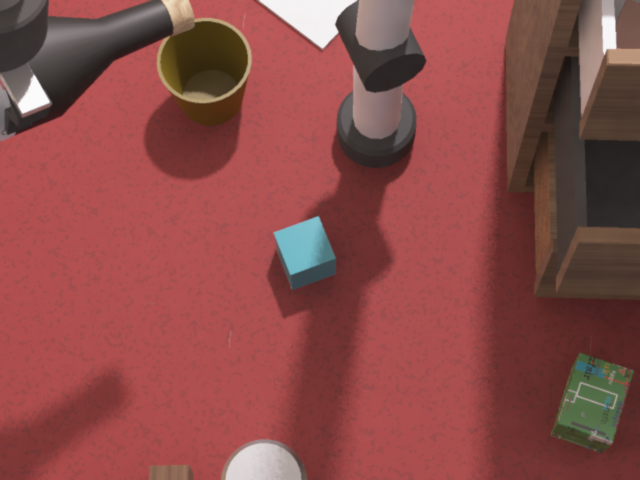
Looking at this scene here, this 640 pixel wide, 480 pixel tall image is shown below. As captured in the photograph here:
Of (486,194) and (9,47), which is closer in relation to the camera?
(9,47)

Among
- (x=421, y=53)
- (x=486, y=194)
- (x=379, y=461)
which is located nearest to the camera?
(x=421, y=53)

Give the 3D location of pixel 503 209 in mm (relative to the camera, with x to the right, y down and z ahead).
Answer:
(166, -28, 1302)

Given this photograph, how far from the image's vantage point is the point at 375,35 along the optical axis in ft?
3.65

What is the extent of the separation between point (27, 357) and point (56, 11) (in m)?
0.34

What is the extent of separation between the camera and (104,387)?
49.26 inches

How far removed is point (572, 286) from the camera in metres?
1.10

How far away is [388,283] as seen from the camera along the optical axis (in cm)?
128.0

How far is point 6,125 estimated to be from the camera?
95.3 centimetres

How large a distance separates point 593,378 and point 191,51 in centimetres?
46.7

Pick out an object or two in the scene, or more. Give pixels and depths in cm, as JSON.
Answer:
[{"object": "cup", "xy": [206, 70], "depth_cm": 135.1}, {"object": "box", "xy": [592, 403], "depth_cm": 119.2}]

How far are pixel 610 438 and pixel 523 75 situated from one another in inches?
12.17

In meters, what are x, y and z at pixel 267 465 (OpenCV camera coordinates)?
(-0.040, 0.173, 1.102)

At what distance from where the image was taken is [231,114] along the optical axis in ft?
4.34

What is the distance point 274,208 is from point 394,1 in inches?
11.79

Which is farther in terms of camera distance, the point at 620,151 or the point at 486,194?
the point at 486,194

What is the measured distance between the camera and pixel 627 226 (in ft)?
3.73

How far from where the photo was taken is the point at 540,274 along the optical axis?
1.22 metres
